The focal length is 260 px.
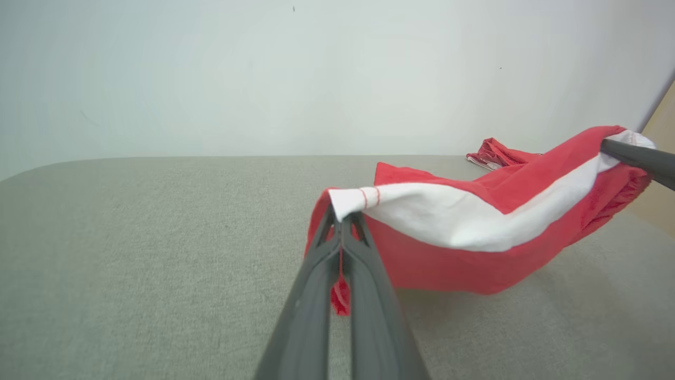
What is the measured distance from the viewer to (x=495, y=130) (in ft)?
2.488

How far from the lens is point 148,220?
0.827ft

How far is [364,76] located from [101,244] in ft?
1.750

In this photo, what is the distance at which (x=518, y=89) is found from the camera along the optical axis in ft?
2.343

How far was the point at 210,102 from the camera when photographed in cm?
50.5

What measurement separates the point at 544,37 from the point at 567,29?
0.274ft

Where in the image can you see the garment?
(474, 248)

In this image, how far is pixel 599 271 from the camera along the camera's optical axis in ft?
0.913

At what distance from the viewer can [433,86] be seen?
2.078 feet

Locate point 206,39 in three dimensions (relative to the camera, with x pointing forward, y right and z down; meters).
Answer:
(0.459, -0.228, -0.259)

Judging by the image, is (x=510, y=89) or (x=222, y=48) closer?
(x=222, y=48)

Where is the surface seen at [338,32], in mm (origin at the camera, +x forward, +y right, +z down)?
(517, 12, -304)

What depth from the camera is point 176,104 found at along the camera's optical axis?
1.603 feet

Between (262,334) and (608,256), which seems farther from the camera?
(608,256)

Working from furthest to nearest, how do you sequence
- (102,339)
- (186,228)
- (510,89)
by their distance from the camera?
(510,89), (186,228), (102,339)

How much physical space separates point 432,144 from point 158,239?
0.669 meters

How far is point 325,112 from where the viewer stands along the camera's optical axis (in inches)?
22.95

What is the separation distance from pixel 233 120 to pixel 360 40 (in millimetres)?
315
